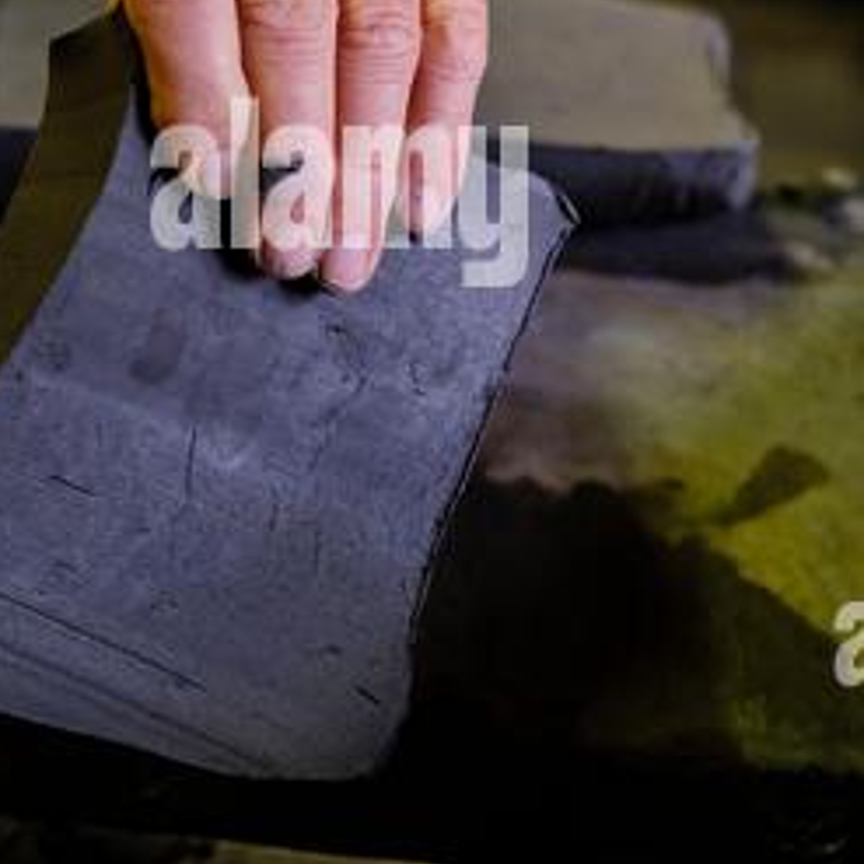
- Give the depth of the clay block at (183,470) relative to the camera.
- 84.7 cm
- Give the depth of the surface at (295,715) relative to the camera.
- 86.7 cm
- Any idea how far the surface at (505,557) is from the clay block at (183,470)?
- 12.8 cm
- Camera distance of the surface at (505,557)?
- 92.1 cm
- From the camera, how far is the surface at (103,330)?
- 83.6 cm
